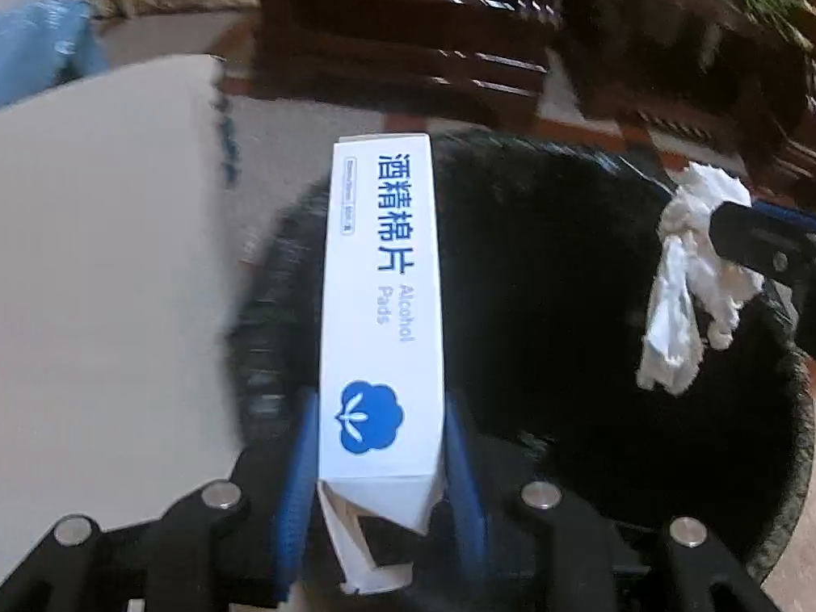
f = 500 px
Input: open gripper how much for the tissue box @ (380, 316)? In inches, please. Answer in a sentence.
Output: The true width of the tissue box @ (380, 316) is 1.1 inches.
